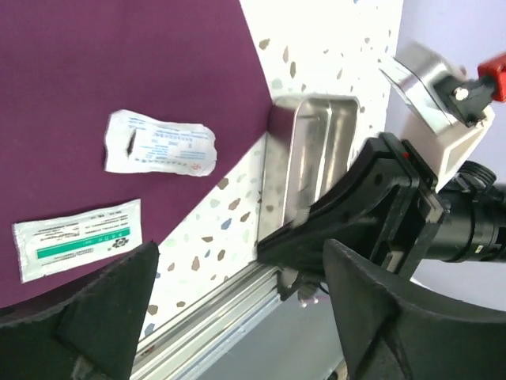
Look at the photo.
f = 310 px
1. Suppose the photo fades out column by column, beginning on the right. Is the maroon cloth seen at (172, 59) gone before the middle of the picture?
no
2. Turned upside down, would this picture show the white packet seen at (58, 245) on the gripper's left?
no
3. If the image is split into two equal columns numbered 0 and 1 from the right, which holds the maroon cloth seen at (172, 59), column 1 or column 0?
column 1
